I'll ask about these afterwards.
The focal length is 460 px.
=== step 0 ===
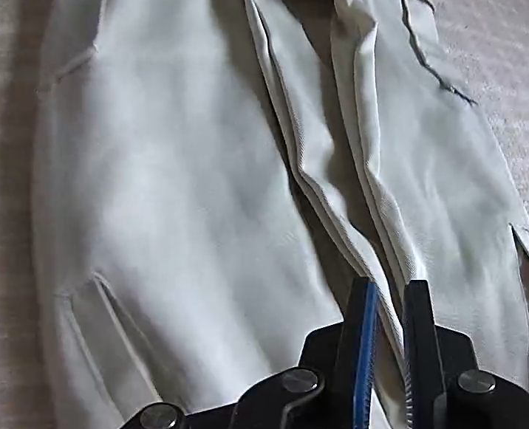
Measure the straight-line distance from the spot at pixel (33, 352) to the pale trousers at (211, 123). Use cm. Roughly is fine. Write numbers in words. Fourteen centimetres.
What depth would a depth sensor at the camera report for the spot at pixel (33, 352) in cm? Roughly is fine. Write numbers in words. Eighteen centimetres.
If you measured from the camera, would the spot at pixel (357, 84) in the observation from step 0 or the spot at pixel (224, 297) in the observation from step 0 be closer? The spot at pixel (224, 297) in the observation from step 0.
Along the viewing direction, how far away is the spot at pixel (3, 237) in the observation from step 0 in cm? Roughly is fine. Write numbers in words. Nineteen centimetres.
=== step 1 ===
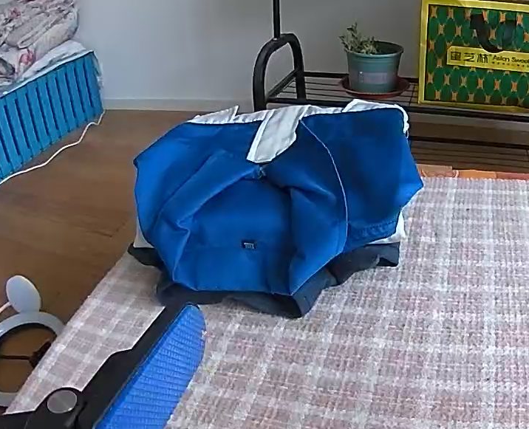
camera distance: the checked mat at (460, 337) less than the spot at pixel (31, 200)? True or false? True.
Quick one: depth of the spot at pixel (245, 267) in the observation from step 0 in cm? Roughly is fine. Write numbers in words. Twenty centimetres.
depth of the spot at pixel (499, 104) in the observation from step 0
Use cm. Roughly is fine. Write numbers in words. Thirty-five centimetres.
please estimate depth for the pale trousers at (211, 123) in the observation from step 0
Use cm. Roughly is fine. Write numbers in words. Twenty-two centimetres.
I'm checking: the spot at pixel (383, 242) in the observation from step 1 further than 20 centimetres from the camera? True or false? True.
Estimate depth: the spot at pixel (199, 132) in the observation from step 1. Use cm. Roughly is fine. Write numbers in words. Fifty-nine centimetres.
